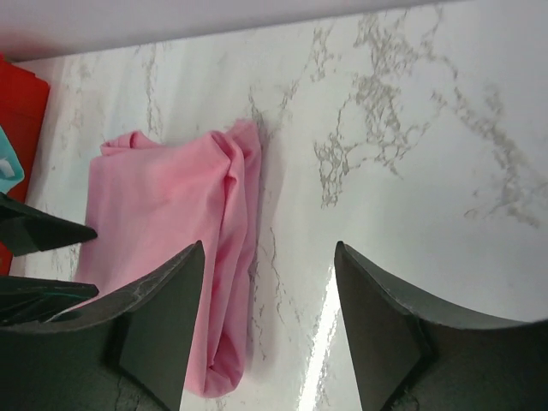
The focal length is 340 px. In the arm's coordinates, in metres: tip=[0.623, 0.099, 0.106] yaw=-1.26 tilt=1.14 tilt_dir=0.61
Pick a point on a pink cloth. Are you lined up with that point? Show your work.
Pink cloth: at (158, 199)
Going straight down, the gripper lands at: (342, 257)
Error right in the picture ≈ -0.156 m
Error up in the picture ≈ 0.053 m
Picture right, in the arm's axes = (cos(yaw), sin(yaw)) = (cos(-1.26), sin(-1.26)) = (0.306, -0.952)
Picture up, in the arm's axes = (-sin(yaw), cos(yaw)) = (0.952, 0.306)
Move = error right × picture right + error up × picture up = -0.156 × (0.306, -0.952) + 0.053 × (0.952, 0.306) = (0.003, 0.165) m
New position = tip + move = (0.623, 0.099) + (0.003, 0.165) = (0.626, 0.264) m
Distance to move = √(0.003² + 0.165²) = 0.165 m
Lined up (within 0.02 m)? 0.165 ≥ 0.02, so no
